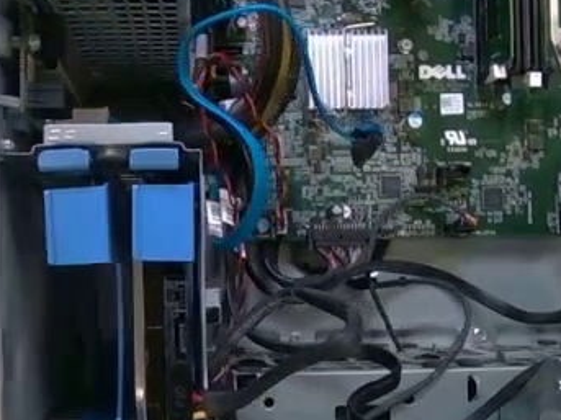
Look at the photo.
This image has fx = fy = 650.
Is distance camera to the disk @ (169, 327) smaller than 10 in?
Yep

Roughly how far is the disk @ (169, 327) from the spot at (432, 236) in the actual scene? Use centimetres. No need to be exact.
~20 cm

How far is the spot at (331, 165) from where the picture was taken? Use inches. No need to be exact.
~15 in

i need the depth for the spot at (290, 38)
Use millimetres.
~303 mm

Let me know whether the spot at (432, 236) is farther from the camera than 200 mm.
Yep

